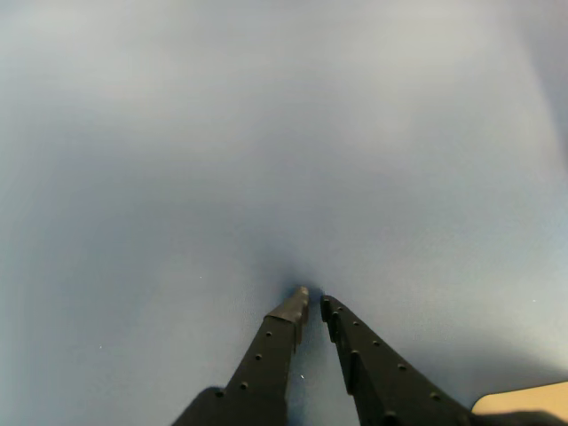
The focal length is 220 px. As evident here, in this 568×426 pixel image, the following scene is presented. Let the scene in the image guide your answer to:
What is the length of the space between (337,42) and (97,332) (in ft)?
0.652

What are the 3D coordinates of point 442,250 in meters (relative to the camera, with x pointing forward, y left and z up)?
(0.111, -0.084, -0.019)

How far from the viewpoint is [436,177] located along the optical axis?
0.113 meters

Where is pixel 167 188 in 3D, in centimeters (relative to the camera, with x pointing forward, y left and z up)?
(11.5, 5.8, 1.3)

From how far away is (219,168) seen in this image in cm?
11.5

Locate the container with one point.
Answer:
[528,402]

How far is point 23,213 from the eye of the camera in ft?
0.379

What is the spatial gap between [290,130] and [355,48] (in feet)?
0.188

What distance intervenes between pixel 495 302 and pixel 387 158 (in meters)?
0.091

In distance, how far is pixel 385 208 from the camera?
0.113m

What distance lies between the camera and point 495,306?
11.0cm

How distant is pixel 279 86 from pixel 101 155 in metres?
0.102

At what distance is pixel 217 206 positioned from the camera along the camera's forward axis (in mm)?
114

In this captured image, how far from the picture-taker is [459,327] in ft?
0.359

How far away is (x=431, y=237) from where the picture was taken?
0.365ft
